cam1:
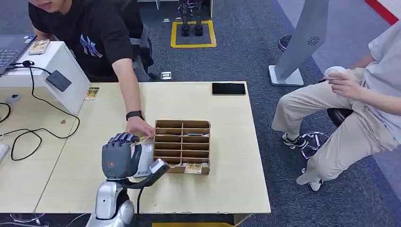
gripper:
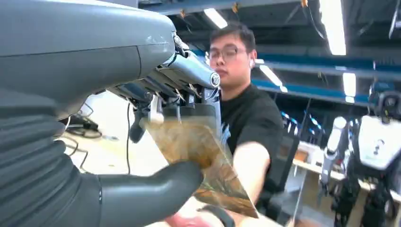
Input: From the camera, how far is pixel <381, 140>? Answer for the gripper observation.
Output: 1.27 m
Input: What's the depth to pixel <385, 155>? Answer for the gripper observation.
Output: 1.26 m
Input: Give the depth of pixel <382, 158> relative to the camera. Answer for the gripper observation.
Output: 1.27 m
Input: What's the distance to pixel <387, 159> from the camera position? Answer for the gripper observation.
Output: 1.26 m
